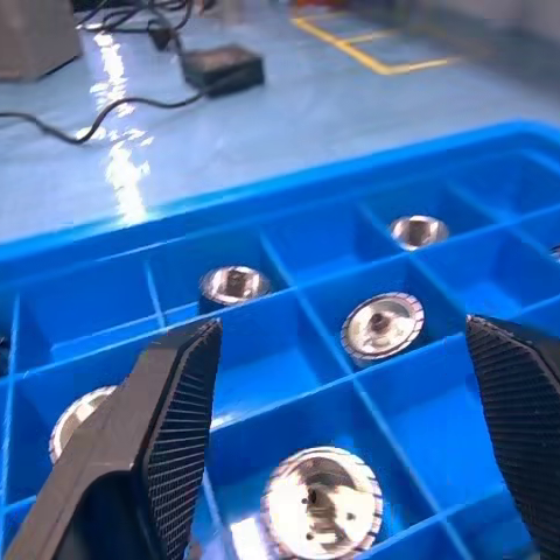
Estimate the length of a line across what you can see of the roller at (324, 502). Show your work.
Actual size ≈ 3.9 cm
Opposite edges: (260, 502), (382, 502)
Apparent size = 382 - 260 = 122 px
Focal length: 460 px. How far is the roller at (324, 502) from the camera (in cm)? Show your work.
Distance = focal length * actual size / apparent size = 460 * 3.9 / 122 = 14.7 cm
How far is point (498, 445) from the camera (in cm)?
8.9
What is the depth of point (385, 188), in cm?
23.5
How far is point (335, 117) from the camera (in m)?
0.43
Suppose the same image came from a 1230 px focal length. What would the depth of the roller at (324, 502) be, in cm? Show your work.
Distance = focal length * actual size / apparent size = 1230 * 3.9 / 122 = 39.3 cm
